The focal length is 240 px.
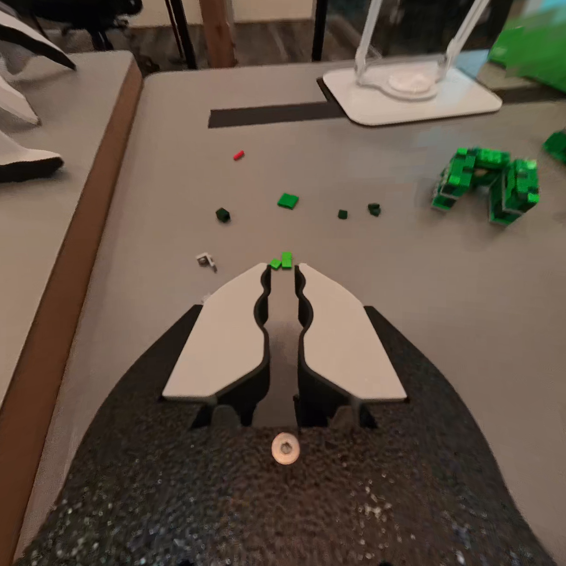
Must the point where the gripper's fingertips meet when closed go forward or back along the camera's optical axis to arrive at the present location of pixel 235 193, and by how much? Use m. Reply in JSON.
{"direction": "forward", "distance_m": 0.101}

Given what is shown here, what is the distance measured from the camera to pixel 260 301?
0.320 ft

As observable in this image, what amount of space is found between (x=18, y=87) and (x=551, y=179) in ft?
2.088

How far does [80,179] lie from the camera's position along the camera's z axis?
209mm

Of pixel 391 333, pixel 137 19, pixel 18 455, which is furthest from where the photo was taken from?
pixel 137 19

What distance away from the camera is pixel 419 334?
17.0cm

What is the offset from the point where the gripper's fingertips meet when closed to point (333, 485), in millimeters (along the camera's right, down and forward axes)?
(9, 47, -100)

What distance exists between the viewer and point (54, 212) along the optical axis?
188mm

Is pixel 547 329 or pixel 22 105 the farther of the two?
pixel 22 105

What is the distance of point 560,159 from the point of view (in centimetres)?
27.3

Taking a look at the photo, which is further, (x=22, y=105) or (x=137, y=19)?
(x=137, y=19)

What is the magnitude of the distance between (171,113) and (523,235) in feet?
1.418

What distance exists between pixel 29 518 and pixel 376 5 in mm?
543

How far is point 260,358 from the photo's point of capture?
2.89 inches

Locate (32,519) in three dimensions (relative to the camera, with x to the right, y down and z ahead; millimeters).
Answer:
(-127, 120, 121)

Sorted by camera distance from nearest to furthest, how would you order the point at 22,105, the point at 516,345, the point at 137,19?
1. the point at 516,345
2. the point at 22,105
3. the point at 137,19

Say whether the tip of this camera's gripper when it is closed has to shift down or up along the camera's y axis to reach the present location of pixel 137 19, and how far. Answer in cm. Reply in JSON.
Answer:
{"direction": "up", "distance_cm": 280.1}

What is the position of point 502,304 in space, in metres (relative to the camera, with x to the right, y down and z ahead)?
(0.168, 0.016, 0.182)

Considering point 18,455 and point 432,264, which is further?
point 432,264

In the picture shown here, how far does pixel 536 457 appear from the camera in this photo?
134 millimetres

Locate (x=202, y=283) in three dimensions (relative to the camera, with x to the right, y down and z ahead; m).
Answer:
(-0.064, 0.001, 0.191)

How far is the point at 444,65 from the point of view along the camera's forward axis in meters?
0.360

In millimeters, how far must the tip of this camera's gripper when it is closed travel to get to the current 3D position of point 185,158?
220

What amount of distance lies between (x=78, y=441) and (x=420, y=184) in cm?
35.0

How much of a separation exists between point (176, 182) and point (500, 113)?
44.1cm

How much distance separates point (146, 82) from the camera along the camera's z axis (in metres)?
0.374

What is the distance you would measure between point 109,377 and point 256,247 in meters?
0.140
